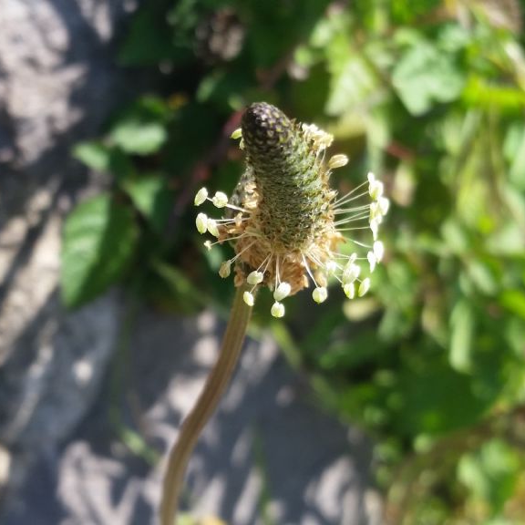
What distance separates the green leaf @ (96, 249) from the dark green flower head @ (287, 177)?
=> approx. 7.9cm
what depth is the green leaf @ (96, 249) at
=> approx. 19.9cm
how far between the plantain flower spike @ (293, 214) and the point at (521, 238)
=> approx. 11.4cm
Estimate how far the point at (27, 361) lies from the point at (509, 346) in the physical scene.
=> approx. 9.7cm
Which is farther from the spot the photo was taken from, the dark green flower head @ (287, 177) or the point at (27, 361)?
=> the point at (27, 361)
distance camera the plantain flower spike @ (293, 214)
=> approx. 13.2cm
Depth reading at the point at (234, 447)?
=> approx. 25.8cm
